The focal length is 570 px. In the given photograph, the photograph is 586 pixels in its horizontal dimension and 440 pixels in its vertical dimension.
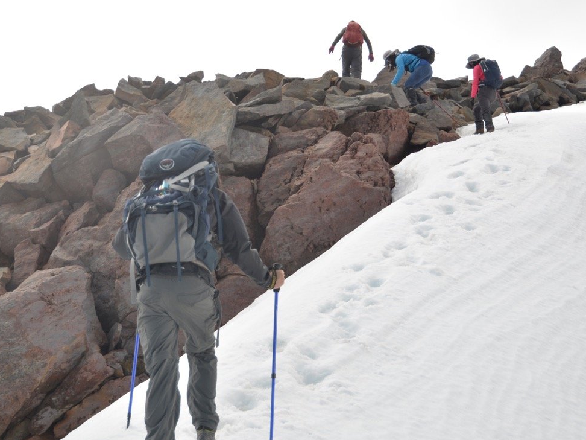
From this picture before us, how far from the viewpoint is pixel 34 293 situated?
988cm

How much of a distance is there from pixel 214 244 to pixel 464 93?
15.5 m

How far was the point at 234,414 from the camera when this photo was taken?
224 inches

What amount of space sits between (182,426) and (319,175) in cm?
752

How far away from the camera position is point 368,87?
62.0 feet

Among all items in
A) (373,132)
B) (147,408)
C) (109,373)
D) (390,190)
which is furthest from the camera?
(373,132)

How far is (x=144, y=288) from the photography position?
4715 mm

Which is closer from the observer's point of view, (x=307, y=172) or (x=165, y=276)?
(x=165, y=276)

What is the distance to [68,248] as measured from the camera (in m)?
11.7

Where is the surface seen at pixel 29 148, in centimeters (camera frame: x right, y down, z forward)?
(-817, -222, 1735)

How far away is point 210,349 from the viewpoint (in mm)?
4881

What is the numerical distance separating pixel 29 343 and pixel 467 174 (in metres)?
8.96

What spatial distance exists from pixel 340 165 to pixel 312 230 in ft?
6.32

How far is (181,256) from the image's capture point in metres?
4.58

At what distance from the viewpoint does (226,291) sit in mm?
10827

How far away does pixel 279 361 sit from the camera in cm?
660

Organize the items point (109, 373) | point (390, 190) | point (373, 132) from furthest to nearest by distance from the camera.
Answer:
point (373, 132) > point (390, 190) > point (109, 373)

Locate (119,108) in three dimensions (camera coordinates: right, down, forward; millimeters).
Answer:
(-4812, -3086, 15610)

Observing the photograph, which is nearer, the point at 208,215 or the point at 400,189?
the point at 208,215

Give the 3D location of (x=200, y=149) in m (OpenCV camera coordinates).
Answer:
(-0.81, -0.61, 4.95)

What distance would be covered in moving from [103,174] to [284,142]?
445 centimetres

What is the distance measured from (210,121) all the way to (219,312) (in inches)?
390
